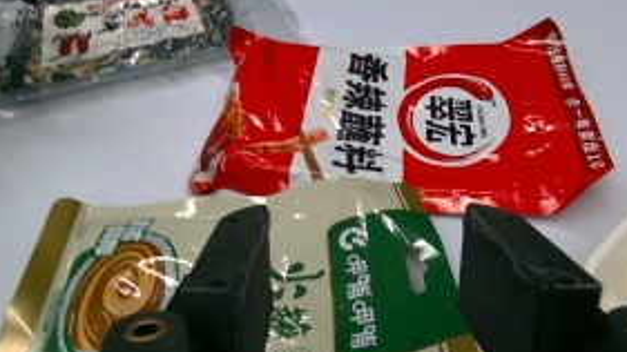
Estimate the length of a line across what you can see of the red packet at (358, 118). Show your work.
True size ≈ 20.2 cm
Edges: (219, 118), (594, 118)
Size in pixels = 594 − 219 = 375 px
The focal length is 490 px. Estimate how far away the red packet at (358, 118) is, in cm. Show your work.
Distance = focal length × true size / size in pixels = 490 × 20.2 / 375 = 26.4 cm
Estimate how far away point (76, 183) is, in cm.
27.1
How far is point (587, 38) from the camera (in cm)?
34.3
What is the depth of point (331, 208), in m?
0.23
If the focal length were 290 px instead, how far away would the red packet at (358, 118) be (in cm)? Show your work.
Distance = focal length × true size / size in pixels = 290 × 20.2 / 375 = 15.6 cm
